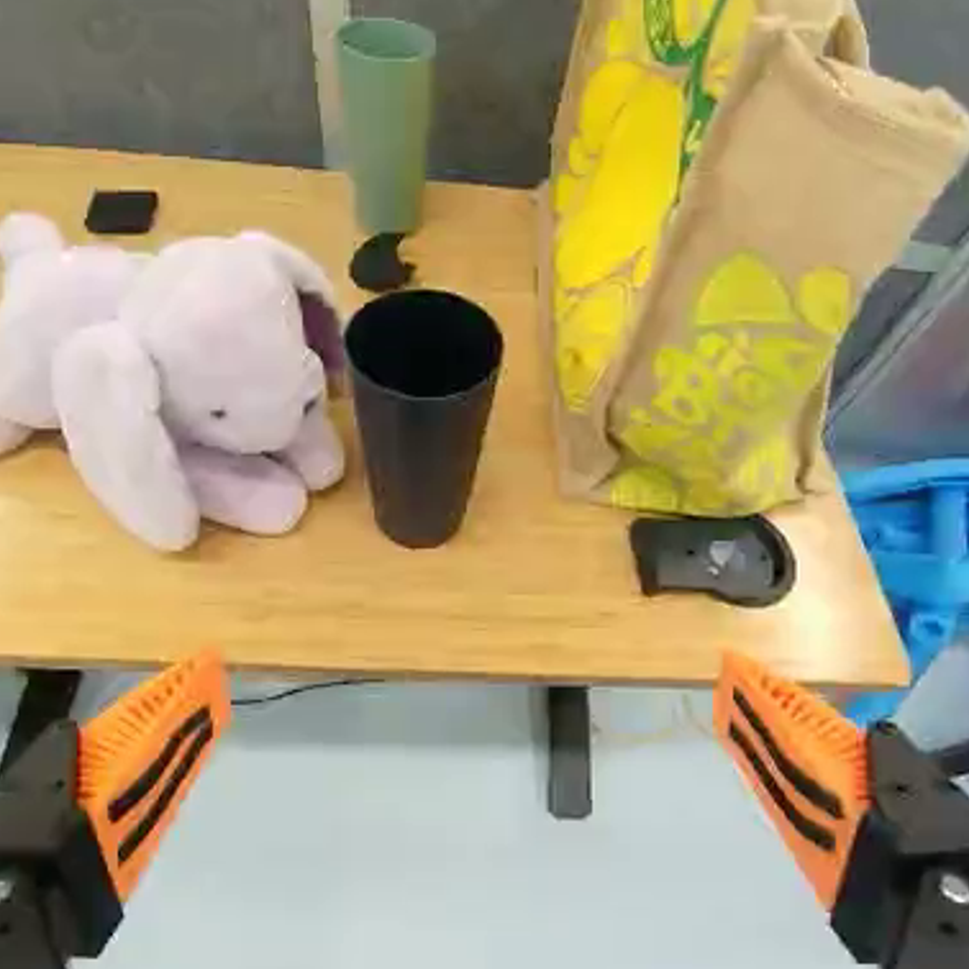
Which is farther out, the black cup at (424, 411) or the green cup at (390, 119)?
the green cup

